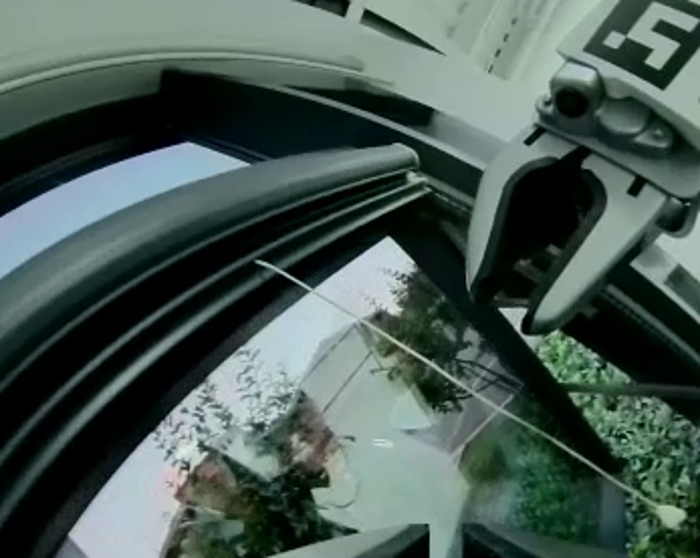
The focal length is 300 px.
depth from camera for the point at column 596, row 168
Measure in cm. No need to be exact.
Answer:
13
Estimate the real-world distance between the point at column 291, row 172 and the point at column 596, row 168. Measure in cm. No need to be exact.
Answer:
26
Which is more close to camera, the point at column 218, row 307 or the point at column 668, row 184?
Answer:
point at column 668, row 184
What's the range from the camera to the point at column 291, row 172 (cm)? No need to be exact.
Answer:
31
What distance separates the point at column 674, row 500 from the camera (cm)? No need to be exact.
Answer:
30
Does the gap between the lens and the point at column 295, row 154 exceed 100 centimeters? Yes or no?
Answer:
no
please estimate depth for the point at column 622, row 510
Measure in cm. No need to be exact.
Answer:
34
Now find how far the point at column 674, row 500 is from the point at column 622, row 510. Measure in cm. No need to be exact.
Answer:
15
